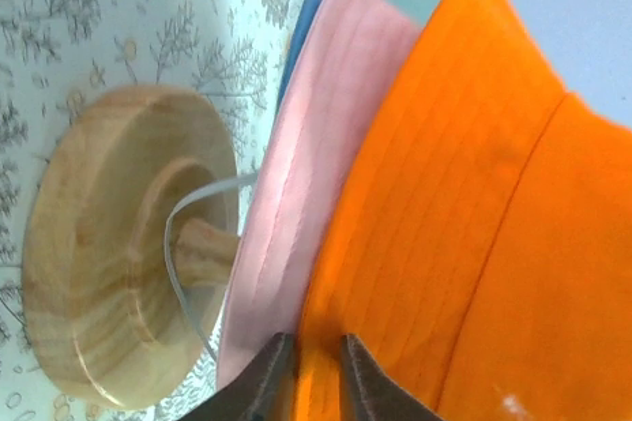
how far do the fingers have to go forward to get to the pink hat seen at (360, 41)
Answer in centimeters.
6.0 centimeters
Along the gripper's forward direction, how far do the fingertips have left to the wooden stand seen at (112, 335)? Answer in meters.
0.038 meters
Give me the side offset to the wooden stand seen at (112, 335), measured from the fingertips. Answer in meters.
0.084 meters left
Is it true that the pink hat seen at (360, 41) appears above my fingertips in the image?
yes
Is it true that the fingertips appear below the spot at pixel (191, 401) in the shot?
no
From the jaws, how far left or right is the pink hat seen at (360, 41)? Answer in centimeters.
1.3 centimeters right
